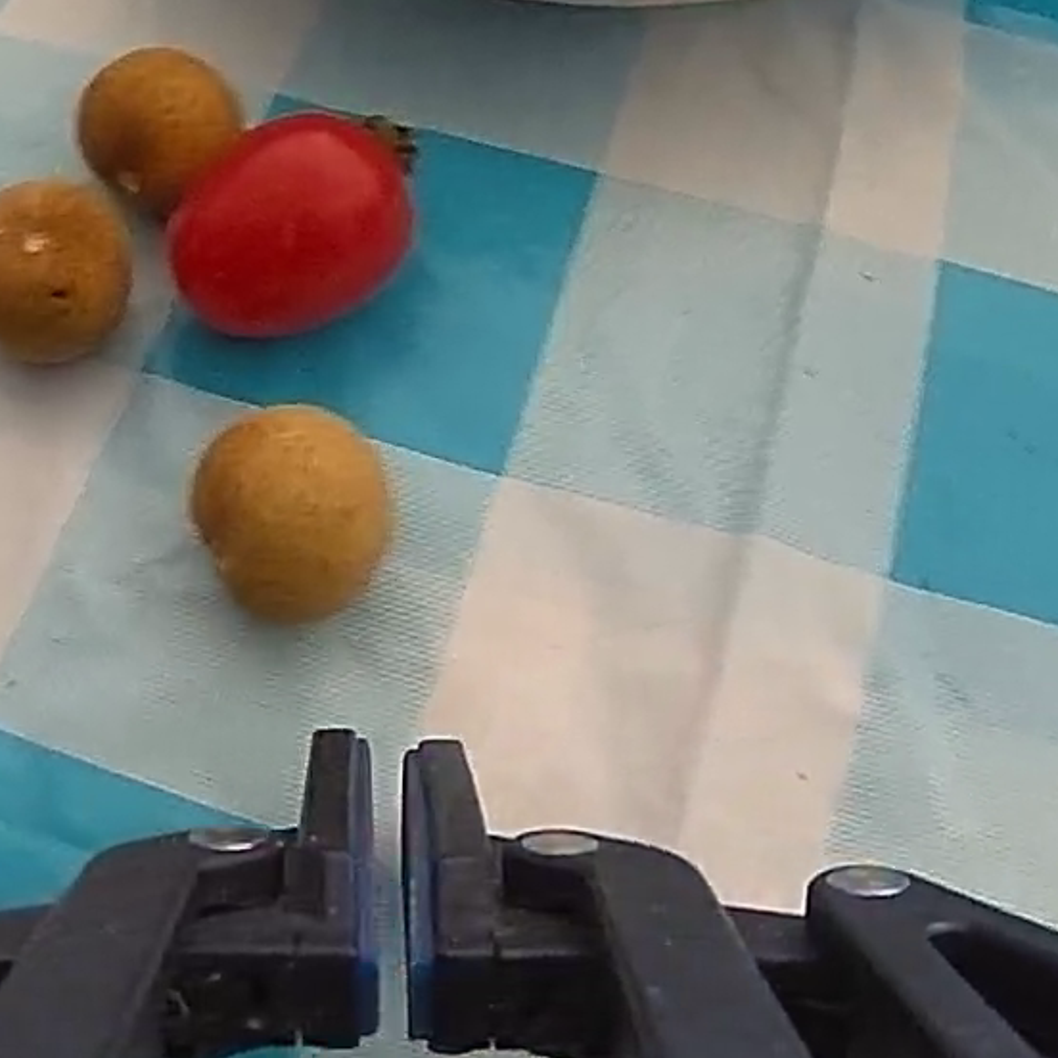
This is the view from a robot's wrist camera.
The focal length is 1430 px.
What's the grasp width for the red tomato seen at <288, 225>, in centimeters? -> About 3.6 centimeters.
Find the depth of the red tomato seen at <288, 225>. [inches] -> About 7.7 inches.
